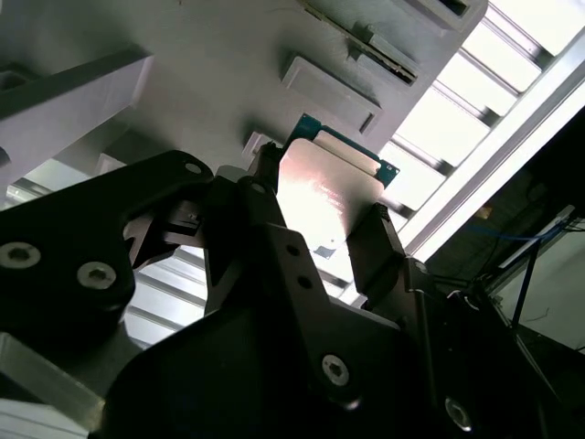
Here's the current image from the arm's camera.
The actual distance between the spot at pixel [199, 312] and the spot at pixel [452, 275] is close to 124.2 cm.
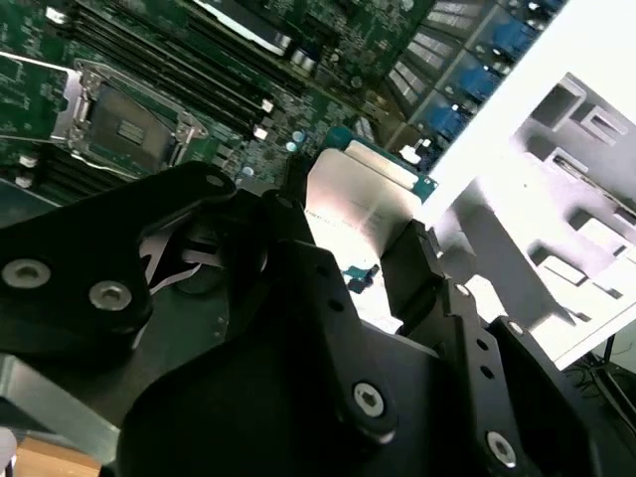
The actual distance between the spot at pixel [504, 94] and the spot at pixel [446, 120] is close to 3.7 cm.
